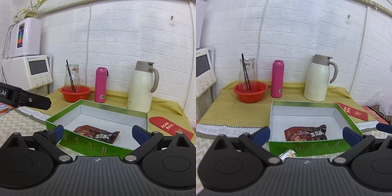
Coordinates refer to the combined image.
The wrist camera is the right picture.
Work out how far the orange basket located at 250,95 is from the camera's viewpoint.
It's 44.6 centimetres away.

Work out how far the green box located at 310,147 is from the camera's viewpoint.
It's 27.1 centimetres away.

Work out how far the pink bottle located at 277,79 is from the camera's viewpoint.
It's 55.4 centimetres away.

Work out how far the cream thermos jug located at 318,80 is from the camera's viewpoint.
It's 58.7 centimetres away.

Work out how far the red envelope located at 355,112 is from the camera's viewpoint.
It's 58.0 centimetres away.

